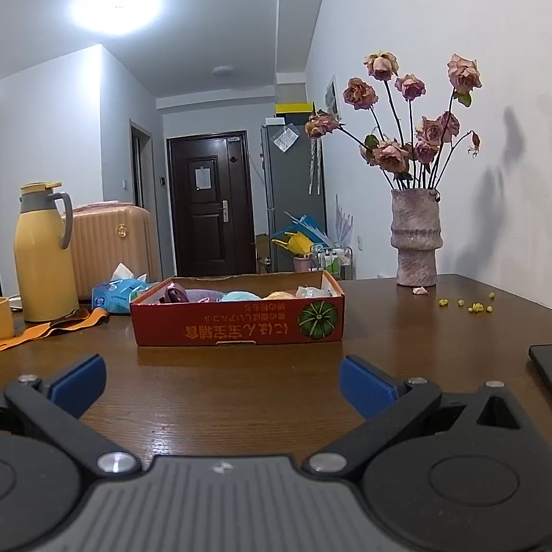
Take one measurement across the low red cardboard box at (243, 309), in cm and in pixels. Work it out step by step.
Real size ≈ 32.3 cm
Opposite edges: (131, 315), (344, 305)
Size in pixels = √((344 − 131)² + (315 − 305)²) = 213 px
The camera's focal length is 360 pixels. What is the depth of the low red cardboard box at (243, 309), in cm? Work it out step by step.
Depth = focal length × real size / size in pixels = 360 × 32.3 / 213 = 54.6 cm
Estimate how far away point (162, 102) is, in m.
4.66
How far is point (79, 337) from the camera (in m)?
0.61
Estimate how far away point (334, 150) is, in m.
2.61
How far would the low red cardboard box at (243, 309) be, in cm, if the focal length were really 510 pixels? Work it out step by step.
Depth = focal length × real size / size in pixels = 510 × 32.3 / 213 = 77.3 cm
